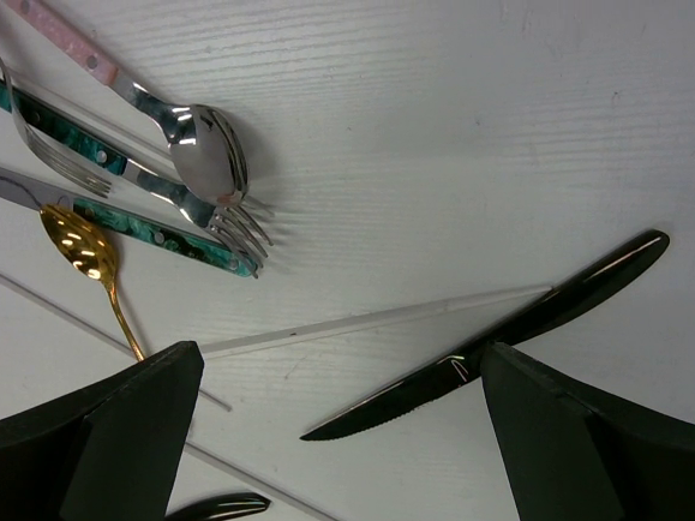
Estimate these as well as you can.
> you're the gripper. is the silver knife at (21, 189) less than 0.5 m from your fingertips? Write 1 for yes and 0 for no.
1
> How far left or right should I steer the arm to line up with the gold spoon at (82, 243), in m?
0.148 m to the left
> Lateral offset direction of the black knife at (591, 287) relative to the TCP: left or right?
Right
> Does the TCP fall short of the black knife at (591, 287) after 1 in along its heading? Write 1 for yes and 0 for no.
1
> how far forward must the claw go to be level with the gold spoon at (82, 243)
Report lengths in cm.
11.3 cm
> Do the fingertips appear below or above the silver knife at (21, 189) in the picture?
Below
